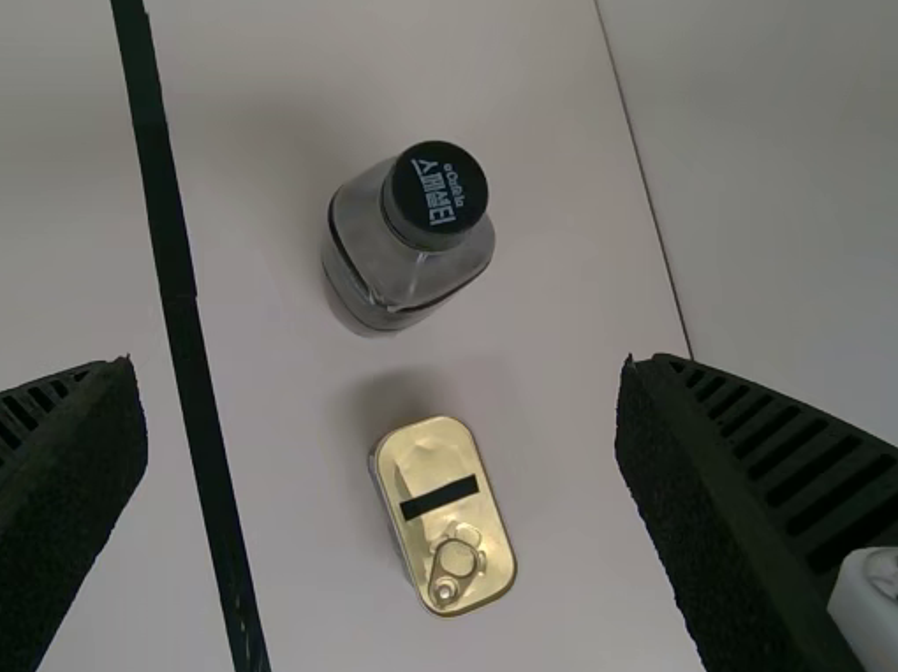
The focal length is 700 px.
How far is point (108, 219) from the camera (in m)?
0.390
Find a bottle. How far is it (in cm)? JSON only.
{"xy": [412, 236], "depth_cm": 26.3}
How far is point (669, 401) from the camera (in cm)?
9.8
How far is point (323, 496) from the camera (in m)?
0.391
